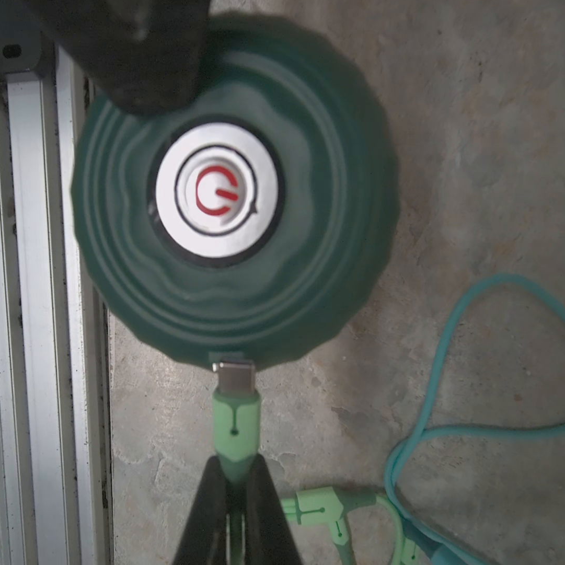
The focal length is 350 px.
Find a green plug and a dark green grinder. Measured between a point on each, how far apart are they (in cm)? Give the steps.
Green plug: at (237, 415), depth ≈ 7.9 cm
Dark green grinder: at (235, 291), depth ≈ 7.5 cm
Difference in the image plane ≈ 2.6 cm
Depth difference = 7.9 − 7.5 = 0.4 cm
Straight-line distance = √(difference in the image plane² + depth difference²) = √(2.6² + 0.4²) = 2.6 cm
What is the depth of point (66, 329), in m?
0.212
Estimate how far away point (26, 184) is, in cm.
20.4
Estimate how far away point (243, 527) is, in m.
0.079
